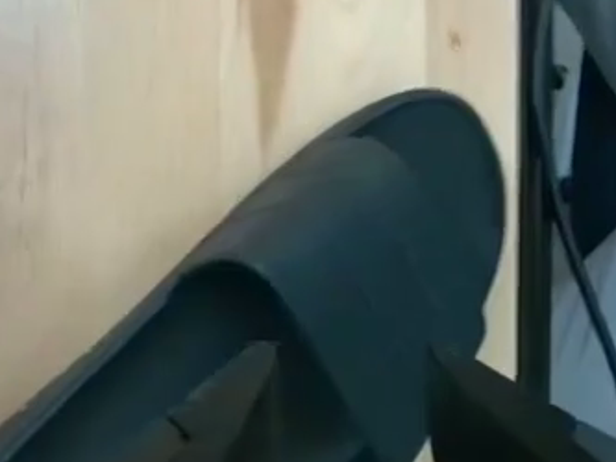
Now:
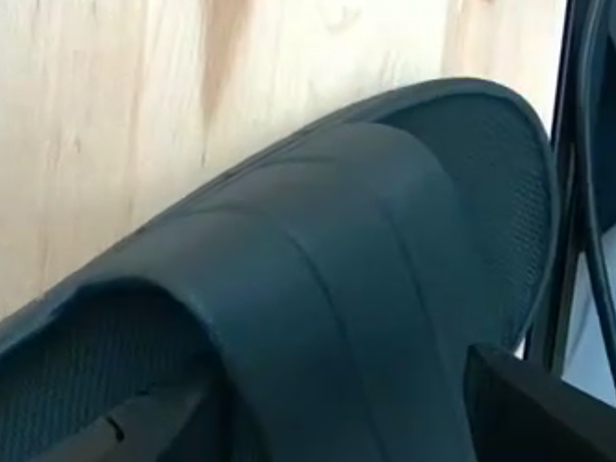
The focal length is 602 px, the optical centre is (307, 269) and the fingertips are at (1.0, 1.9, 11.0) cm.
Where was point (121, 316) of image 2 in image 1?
[219, 290]
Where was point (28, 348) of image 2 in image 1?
[153, 326]
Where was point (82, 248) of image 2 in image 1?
[188, 238]
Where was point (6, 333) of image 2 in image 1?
[137, 317]
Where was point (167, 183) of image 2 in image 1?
[240, 184]
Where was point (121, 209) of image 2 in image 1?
[211, 208]
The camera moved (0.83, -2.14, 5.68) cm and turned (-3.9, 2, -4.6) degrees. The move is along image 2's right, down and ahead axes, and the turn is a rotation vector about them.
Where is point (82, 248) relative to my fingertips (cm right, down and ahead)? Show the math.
Same point in image 1: (188, 238)
Lens distortion: small
Without the rotation = (188, 238) rotated by (3.9, -2, 4.6) degrees = (170, 186)
Parallax in x = 170 − 82 = 88 px
Pixels from centre = 170 − 307 = -137 px
Depth = (focal length × move right − pixels from centre × move ahead) ÷ parallax = (602 × 0.83 − (-137) × 5.68) ÷ 88 = (499.66 − (-778.16)) ÷ 88 = 1277.82 ÷ 88 = 14.5 cm
Right of the camera = (x − centre x) × depth ÷ focal length = (82 − 307) × 14.5 ÷ 602 = -5.4 cm
Down from the camera = (y − centre y) × depth ÷ focal length = (248 − 269) × 14.5 ÷ 602 = -0.5 cm
From the fingertips = (right, down, depth) − fingertips = (-5.4, -0.5, 14.5) − (1.0, 1.9, 11.0) = (-6.4, -2.4, 3.5) cm
Between the fingers? no
